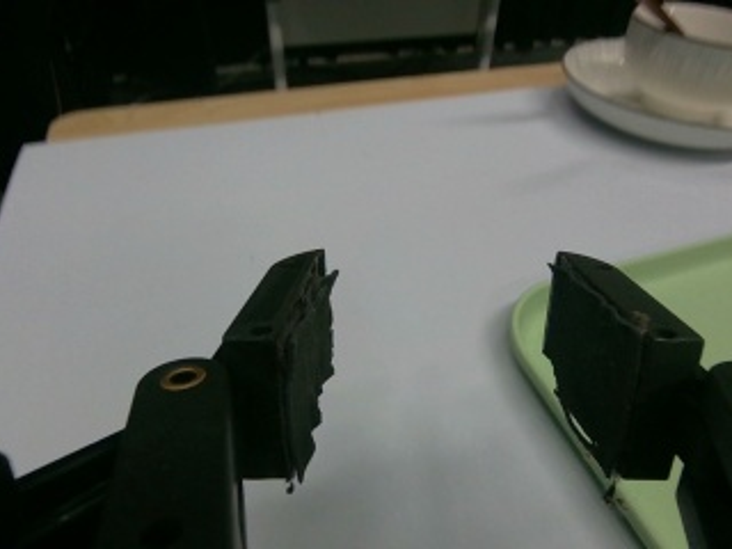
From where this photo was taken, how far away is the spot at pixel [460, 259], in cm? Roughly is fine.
That's 26 centimeters.
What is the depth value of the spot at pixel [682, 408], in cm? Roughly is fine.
7 centimeters, roughly.
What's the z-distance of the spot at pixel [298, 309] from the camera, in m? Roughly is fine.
The spot at pixel [298, 309] sits about 0.09 meters away.
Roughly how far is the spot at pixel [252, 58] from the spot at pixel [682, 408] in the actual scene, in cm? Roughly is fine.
My estimate is 222 centimeters.
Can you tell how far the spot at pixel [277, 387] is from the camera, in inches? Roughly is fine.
Approximately 3 inches.
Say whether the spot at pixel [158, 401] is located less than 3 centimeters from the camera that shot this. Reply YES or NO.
NO
